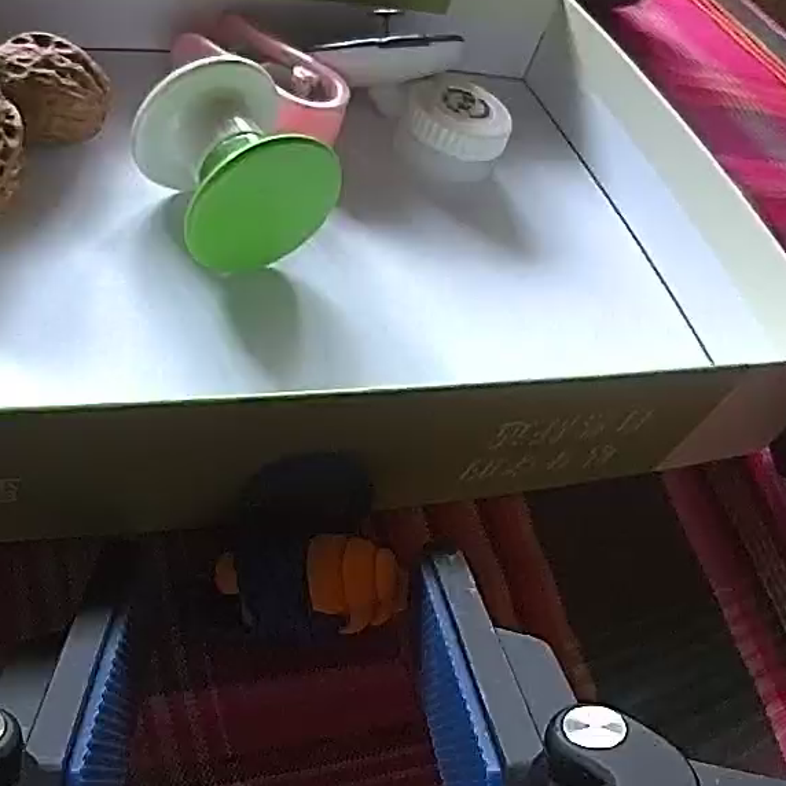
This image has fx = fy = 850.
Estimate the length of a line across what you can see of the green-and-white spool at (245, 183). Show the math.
True span ~ 4.3 cm
Opposite edges: (160, 82), (299, 246)
Span in the image = sqrt((299 - 160)**2 + (246 - 82)**2) = 215 px
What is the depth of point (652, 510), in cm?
15.8
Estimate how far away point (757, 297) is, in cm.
17.4
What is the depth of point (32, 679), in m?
0.088
